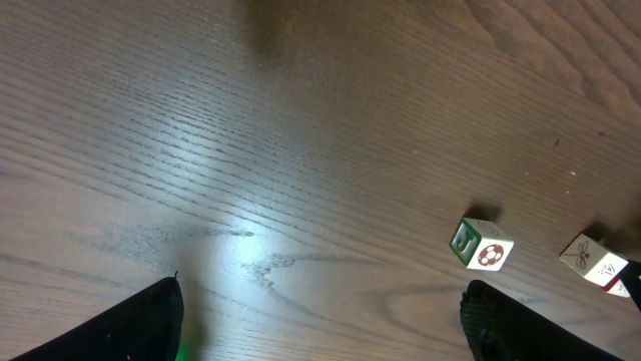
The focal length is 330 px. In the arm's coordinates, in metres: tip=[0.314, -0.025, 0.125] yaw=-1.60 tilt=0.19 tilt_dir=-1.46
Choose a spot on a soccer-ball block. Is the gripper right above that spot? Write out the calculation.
Soccer-ball block: pixel (482, 245)
Going straight down, the gripper lands at: (283, 148)
Gap right in the picture ~ 0.142 m
Gap up in the picture ~ -0.072 m
Picture right, in the arm's axes = (cos(yaw), sin(yaw)) = (cos(-1.60), sin(-1.60)) = (-0.029, -1.000)
Picture up, in the arm's axes = (-sin(yaw), cos(yaw)) = (1.000, -0.029)
Move = gap right * picture right + gap up * picture up = 0.142 * (-0.029, -1.000) + (-0.072) * (1.000, -0.029) = (-0.076, -0.140) m
Goal = tip + move = (0.314, -0.025) + (-0.076, -0.140) = (0.238, -0.165) m
Length of the move = sqrt((-0.076)**2 + (-0.140)**2) = 0.159 m
Lined up (within 0.02 m)? 0.159 >= 0.02, so no
